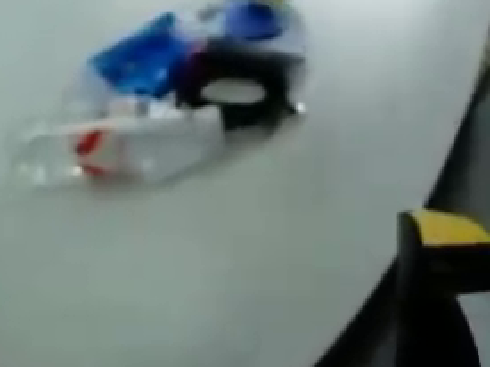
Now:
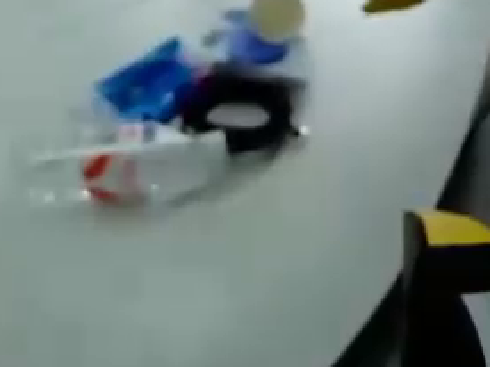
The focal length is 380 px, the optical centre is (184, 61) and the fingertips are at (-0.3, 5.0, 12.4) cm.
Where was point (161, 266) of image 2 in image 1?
[156, 245]
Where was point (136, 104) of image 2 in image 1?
[129, 79]
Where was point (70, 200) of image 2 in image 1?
[63, 178]
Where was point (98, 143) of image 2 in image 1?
[91, 119]
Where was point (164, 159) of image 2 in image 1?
[159, 135]
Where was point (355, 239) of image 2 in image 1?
[352, 218]
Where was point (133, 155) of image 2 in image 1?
[127, 131]
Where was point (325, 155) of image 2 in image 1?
[321, 132]
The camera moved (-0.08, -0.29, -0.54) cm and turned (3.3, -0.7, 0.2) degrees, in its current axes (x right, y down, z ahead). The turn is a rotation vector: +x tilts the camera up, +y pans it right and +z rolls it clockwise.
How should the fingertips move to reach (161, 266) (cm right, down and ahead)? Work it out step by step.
Match in image 1: (156, 245)
Lens distortion: too large to triangulate
Estimated depth ≈ 24.2 cm
Right of the camera ≈ -1.7 cm
Down from the camera ≈ 14.6 cm
Offset = (right, down, depth) − fingertips = (-1.7, 14.6, 24.2) − (-0.3, 5.0, 12.4) = (-1.4, 9.6, 11.8) cm
Between the fingers? no
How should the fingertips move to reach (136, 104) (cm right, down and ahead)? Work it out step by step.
Match in image 1: (129, 79)
Lens distortion: small
Without the rotation = (129, 79) rotated by (-3.3, 0.7, -0.2) degrees = (134, 101)
Shift in y = 101 − 104 = -3 px, too small to triangulate
Estimated depth ≈ 38.5 cm
Right of the camera = (x − centre x) × depth / focal length = (136 − 184) × 38.5 / 380 = -4.9 cm
Down from the camera = (y − centre y) × depth / focal length = (104 − 61) × 38.5 / 380 = 4.4 cm
Offset = (right, down, depth) − fingertips = (-4.9, 4.4, 38.5) − (-0.3, 5.0, 12.4) = (-4.6, -0.6, 26.1) cm
Between the fingers? no
